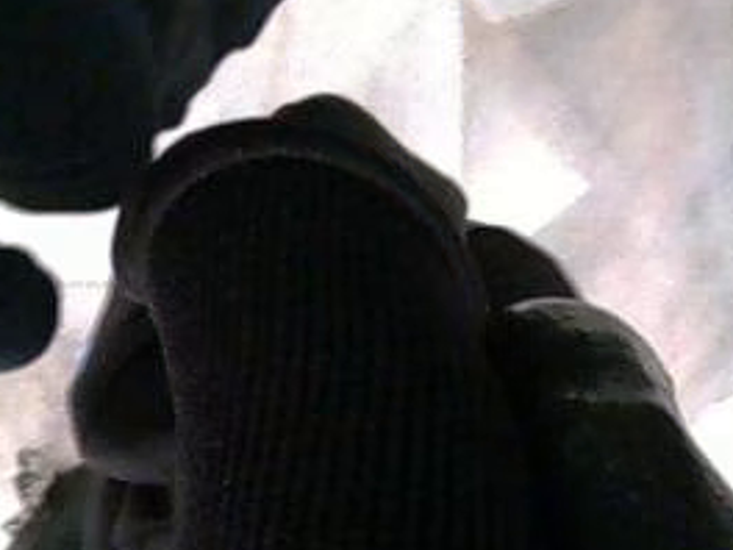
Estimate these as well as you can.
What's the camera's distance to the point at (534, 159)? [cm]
about 71.8 centimetres

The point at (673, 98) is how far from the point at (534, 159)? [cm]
about 9.5 centimetres

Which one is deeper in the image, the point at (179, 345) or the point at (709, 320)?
the point at (709, 320)

